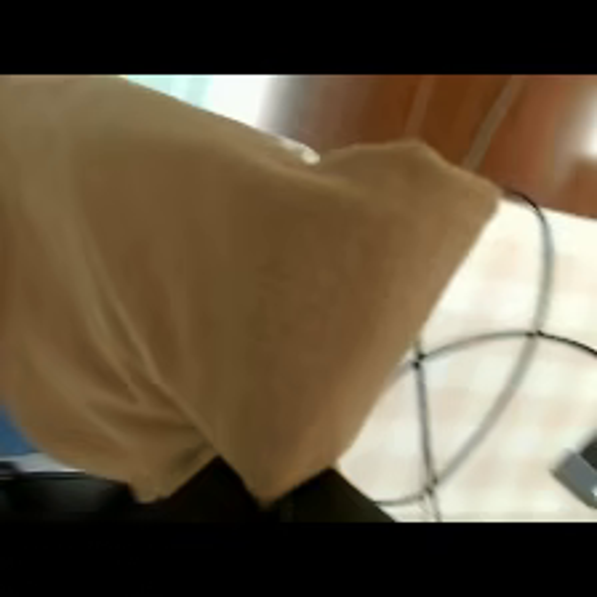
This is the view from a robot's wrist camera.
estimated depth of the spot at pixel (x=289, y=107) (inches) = 17.9
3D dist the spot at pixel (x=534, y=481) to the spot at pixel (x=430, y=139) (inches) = 14.6
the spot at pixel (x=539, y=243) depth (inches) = 22.4
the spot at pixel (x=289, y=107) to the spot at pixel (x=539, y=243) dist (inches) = 10.9
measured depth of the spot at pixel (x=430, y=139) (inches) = 19.9
